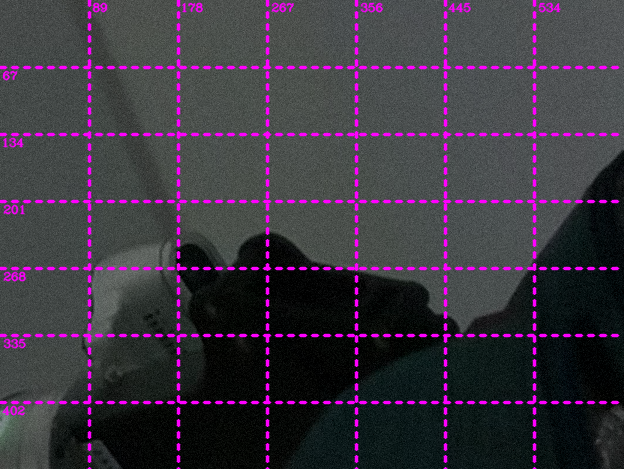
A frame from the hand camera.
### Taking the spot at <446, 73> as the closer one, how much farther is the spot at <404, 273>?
around 15.0 cm

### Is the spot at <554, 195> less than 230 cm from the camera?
yep

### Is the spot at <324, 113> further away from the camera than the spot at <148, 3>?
nope

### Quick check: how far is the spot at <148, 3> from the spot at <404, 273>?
around 42.7 cm

